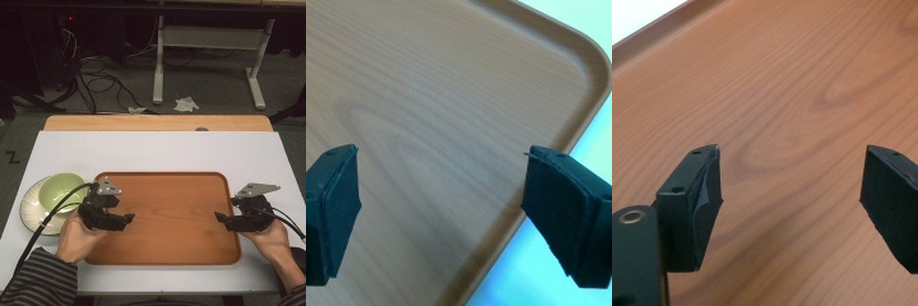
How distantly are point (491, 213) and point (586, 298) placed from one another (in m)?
0.053

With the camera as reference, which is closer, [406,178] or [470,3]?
[406,178]

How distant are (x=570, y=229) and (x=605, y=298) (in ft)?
0.254

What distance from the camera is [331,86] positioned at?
0.551 ft

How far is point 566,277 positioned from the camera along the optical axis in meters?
0.141

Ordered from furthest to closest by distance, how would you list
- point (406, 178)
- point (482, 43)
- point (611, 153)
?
point (482, 43), point (611, 153), point (406, 178)

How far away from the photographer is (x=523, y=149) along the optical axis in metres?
0.165

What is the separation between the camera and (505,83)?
0.182 metres

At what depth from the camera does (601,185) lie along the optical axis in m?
0.081

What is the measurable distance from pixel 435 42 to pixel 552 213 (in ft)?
0.455

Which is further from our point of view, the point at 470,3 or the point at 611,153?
the point at 470,3

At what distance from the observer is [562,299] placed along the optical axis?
0.448ft

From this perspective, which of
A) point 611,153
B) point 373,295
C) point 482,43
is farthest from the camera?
point 482,43

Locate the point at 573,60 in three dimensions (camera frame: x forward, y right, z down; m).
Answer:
(0.195, 0.068, -0.056)

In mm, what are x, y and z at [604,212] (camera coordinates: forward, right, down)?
(75, 33, 14)

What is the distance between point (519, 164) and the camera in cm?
16.1

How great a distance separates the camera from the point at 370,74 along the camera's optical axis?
175mm

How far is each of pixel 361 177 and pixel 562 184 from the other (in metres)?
0.098

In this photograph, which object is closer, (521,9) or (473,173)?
(473,173)

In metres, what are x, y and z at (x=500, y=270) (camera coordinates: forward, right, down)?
(0.138, 0.018, 0.053)

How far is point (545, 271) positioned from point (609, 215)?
7.6cm

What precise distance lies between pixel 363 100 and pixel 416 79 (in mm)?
33

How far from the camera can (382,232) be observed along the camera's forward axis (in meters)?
0.137
